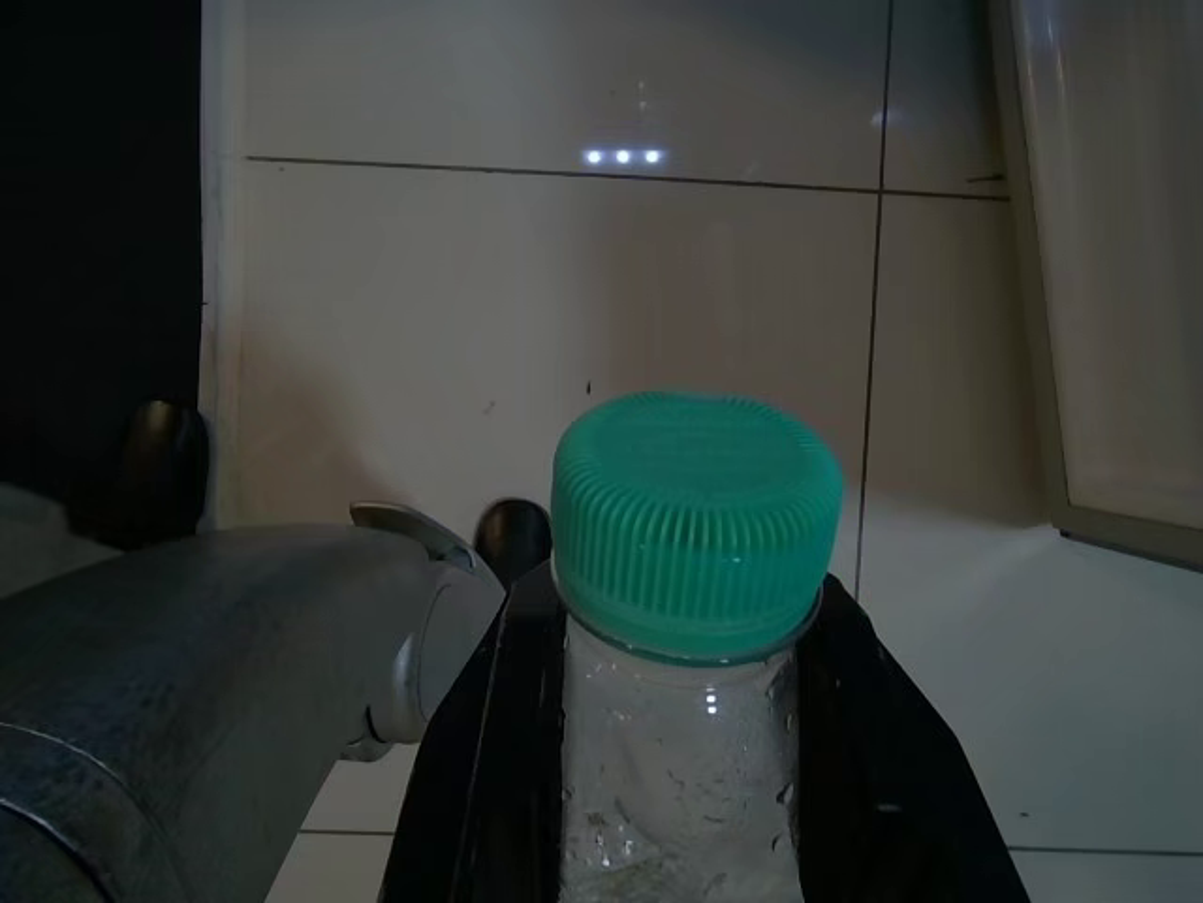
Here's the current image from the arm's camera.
Query: need width of the green ribbed cap
Answer in a sentence.
Result: From the image, the width of the green ribbed cap is estimated at 1.1 inches.
Query: Please tell me the depth of the green ribbed cap as seen from the camera. Answer in a sentence.
Result: The scene depth at the green ribbed cap is 2.6 inches.
